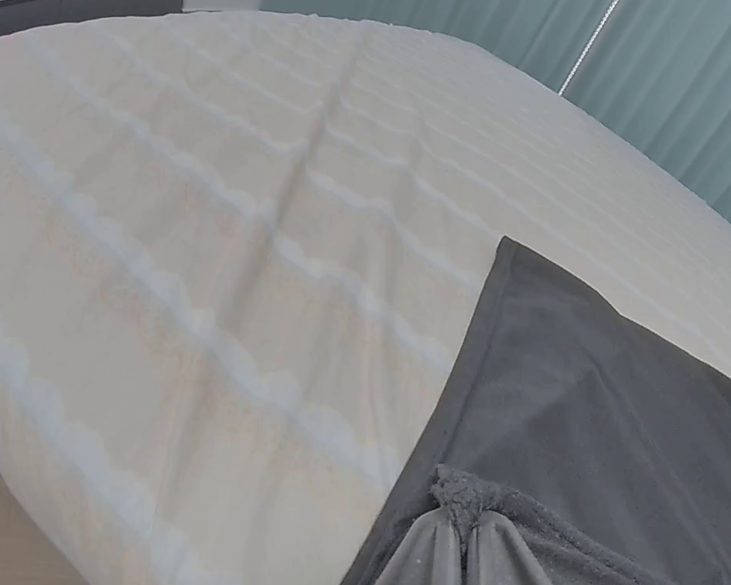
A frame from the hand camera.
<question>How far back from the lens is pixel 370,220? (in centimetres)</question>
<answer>28.0 cm</answer>
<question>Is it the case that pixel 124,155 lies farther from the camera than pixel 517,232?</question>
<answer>no</answer>
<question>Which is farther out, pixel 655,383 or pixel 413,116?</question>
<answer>pixel 413,116</answer>
